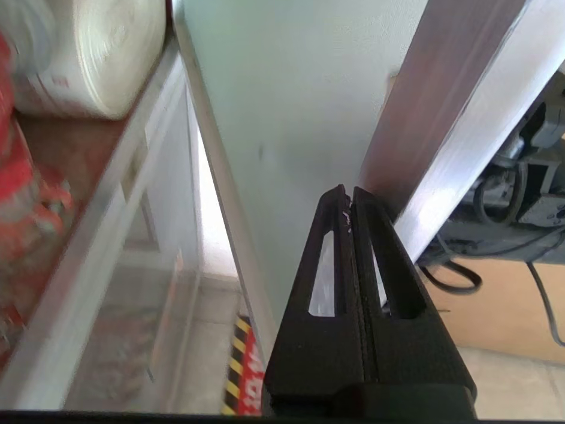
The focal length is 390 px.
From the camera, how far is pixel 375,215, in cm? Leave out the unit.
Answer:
11.7
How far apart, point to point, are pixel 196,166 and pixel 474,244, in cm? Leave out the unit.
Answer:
67.5
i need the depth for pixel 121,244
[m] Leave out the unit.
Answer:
0.482
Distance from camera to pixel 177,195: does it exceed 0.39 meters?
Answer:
Yes.
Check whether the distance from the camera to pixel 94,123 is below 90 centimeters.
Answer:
Yes.
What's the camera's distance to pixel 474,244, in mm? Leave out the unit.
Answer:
334
